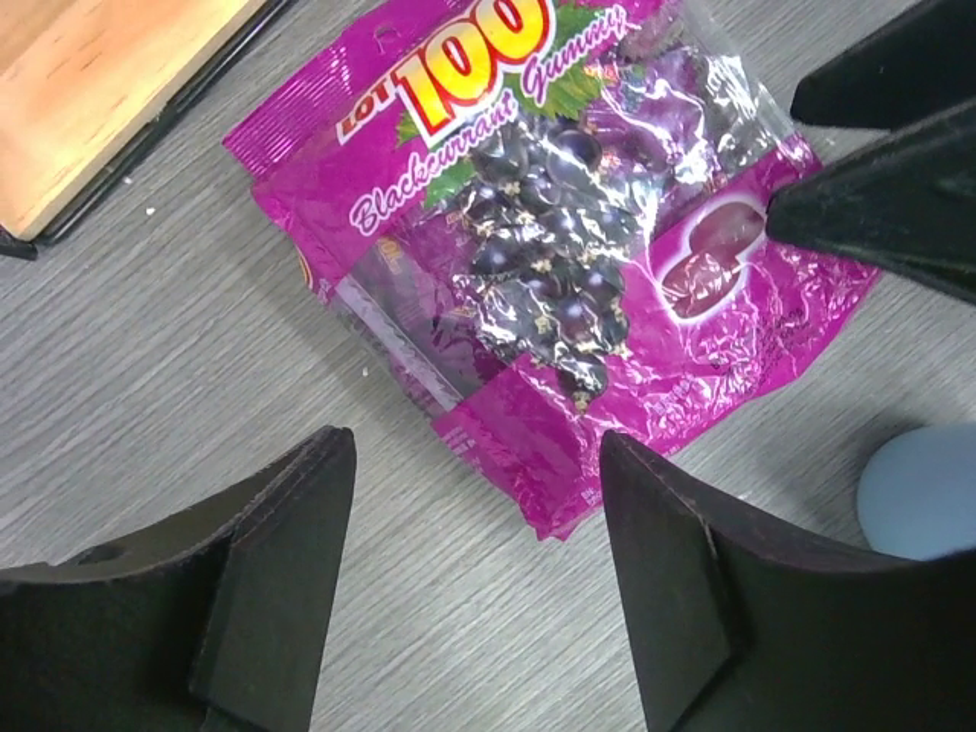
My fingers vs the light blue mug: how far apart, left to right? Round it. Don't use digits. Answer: fifteen centimetres right
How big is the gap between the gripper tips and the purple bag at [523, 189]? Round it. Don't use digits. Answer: seven centimetres
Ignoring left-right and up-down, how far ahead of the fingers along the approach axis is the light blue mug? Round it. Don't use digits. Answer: two centimetres
